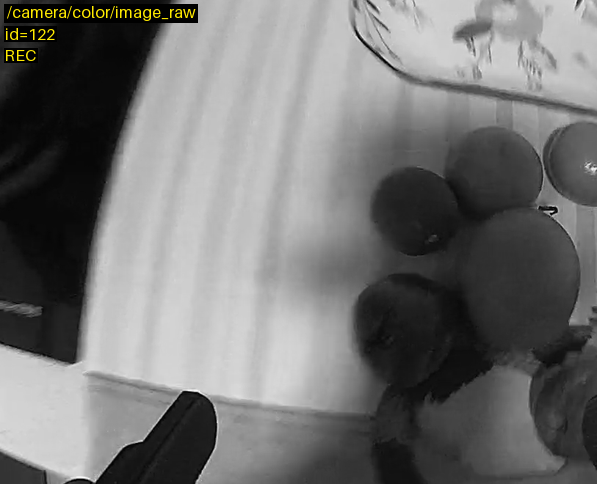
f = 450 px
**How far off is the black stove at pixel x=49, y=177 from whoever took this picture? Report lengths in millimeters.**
about 344 mm

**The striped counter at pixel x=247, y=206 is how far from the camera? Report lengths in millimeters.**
about 314 mm

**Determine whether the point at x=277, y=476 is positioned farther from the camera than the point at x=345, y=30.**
no

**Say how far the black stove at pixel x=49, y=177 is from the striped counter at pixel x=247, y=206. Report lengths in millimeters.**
about 188 mm

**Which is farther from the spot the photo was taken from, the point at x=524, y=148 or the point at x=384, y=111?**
the point at x=384, y=111

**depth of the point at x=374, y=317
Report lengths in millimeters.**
about 253 mm

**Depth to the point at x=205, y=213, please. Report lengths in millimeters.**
about 318 mm

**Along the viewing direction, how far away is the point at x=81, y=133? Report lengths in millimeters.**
about 350 mm

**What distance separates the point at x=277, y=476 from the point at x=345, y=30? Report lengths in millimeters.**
about 338 mm

